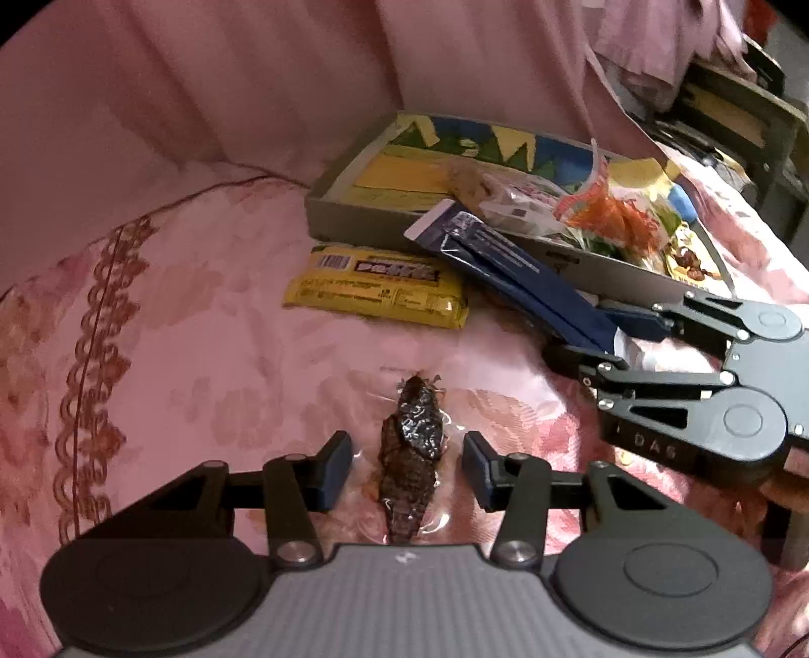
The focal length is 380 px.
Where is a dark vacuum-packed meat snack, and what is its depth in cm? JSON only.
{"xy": [410, 451], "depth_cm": 14.5}
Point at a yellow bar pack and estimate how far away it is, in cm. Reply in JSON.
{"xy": [374, 294], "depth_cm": 21.3}
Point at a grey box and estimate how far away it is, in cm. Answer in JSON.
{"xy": [354, 218], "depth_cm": 25.1}
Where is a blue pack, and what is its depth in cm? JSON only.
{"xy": [506, 258], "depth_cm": 21.0}
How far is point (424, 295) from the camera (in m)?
0.21
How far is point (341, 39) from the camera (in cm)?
31.8
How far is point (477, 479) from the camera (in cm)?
11.5
